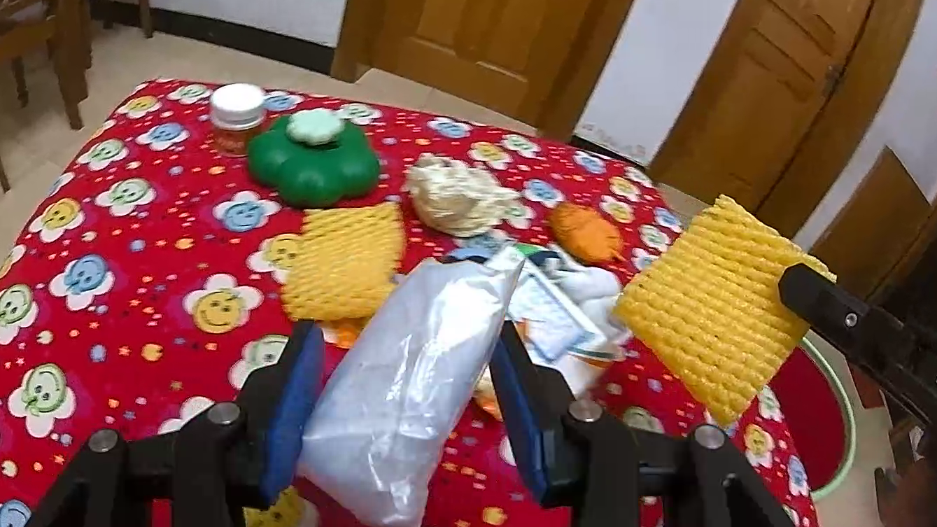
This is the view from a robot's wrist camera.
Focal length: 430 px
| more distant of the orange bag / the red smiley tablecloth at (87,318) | The orange bag |
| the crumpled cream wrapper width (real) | 0.049 m |
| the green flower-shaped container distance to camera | 0.278 m |
